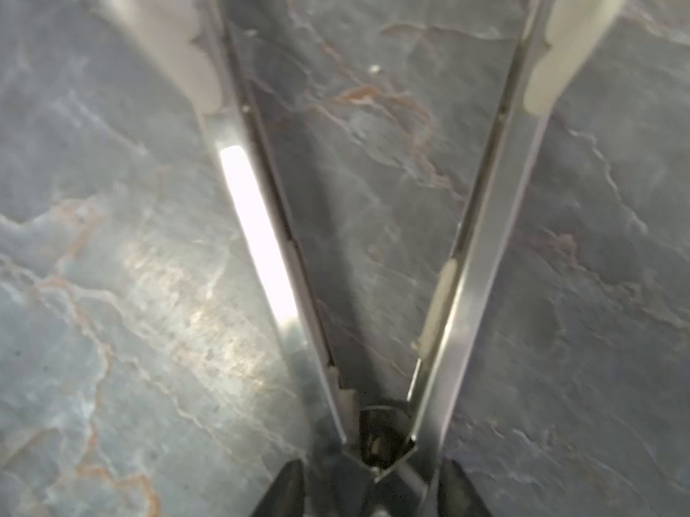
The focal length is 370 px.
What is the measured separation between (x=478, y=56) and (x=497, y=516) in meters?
0.122

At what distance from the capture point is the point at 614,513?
10.0 cm

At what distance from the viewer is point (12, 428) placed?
0.348ft

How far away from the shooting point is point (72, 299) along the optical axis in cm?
10.5

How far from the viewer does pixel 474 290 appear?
93 millimetres

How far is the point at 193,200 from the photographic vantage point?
10.4cm

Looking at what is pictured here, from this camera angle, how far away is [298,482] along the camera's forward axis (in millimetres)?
90

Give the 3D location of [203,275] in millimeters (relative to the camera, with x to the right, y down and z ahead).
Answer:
(-38, 5, 104)

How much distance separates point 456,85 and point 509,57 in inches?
0.64

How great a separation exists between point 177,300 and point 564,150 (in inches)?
4.47

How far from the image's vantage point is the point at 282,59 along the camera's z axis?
0.337 feet

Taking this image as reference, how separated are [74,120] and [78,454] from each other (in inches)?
3.35

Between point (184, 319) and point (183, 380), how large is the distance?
0.052 ft

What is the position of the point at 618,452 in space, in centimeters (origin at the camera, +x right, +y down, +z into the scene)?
(8.0, 5.3, 10.0)

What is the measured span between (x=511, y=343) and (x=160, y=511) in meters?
0.108

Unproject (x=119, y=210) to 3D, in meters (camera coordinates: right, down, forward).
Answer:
(-0.060, -0.012, 0.105)

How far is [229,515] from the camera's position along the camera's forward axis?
104 mm

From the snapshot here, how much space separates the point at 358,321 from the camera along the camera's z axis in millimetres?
102
